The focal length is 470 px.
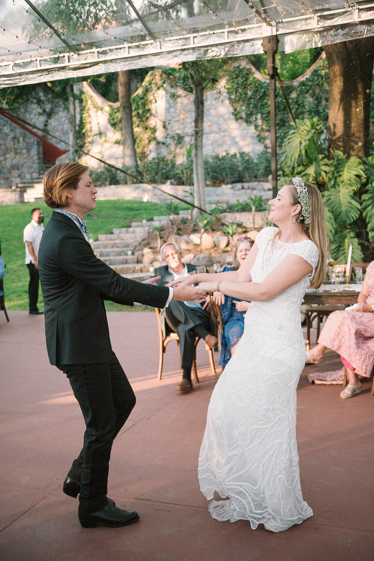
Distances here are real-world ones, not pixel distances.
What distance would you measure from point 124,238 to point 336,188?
5.94m

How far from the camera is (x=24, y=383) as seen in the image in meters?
5.01

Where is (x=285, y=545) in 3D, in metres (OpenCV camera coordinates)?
(0.47, 1.25, 2.23)

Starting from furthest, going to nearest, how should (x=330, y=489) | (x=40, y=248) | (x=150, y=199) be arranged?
(x=150, y=199) → (x=330, y=489) → (x=40, y=248)

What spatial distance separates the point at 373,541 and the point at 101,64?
5.63 m

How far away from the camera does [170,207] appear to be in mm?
12914

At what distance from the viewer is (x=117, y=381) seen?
2.50 meters

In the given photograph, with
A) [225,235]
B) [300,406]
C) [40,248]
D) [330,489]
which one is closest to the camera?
[40,248]

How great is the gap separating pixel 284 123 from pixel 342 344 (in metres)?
12.4

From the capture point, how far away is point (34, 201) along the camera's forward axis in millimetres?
17344

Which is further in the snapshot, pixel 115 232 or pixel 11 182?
pixel 11 182

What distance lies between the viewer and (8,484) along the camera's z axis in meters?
2.88

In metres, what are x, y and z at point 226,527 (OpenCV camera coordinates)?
(0.20, 1.25, 2.38)

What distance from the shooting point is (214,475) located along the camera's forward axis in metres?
2.43

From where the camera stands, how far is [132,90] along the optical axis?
19.0m

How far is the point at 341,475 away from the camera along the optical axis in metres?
2.91

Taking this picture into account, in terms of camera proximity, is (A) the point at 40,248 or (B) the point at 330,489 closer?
(A) the point at 40,248

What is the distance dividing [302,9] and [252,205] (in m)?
7.18

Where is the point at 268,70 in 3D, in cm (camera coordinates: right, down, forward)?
(91, -234, 526)

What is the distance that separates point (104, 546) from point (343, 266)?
12.7ft

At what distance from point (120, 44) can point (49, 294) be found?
4.32 metres

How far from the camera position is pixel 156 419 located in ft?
12.8

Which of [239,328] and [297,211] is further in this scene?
[239,328]
